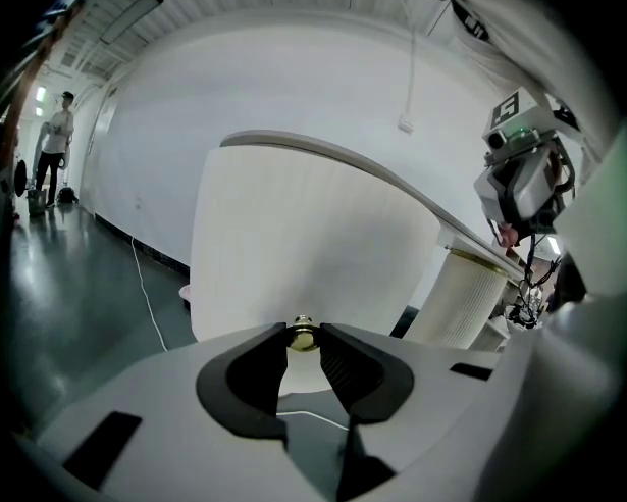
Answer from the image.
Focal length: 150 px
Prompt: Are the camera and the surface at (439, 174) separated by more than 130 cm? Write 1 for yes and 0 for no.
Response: 0

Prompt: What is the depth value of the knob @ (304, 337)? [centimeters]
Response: Approx. 10.2 cm

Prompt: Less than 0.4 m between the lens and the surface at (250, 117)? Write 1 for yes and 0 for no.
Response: 0

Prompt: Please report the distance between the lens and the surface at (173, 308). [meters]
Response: Approx. 0.663 m

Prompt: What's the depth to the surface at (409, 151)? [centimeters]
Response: Approx. 70.7 cm

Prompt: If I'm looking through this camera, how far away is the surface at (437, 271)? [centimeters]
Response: Approx. 83.9 cm

